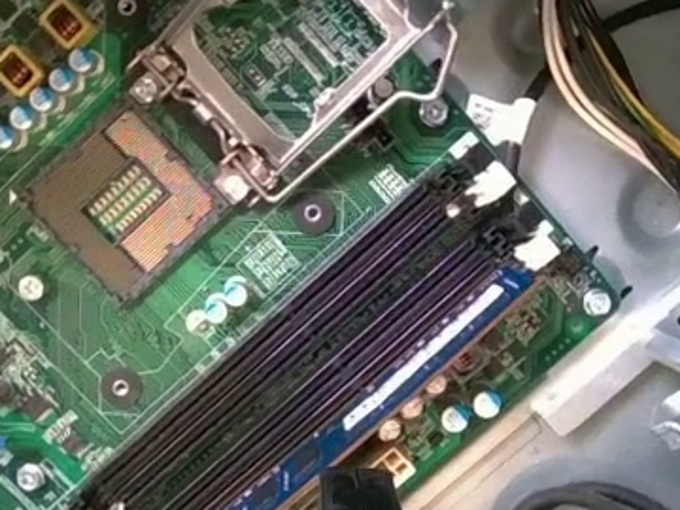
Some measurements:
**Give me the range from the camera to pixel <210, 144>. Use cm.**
20.7 centimetres

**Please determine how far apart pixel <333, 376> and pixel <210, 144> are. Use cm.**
7.4 centimetres

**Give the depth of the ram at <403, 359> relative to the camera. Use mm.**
203 millimetres

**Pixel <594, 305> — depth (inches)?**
8.6 inches

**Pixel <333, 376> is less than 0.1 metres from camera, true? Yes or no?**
no

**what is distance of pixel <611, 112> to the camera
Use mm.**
214 millimetres

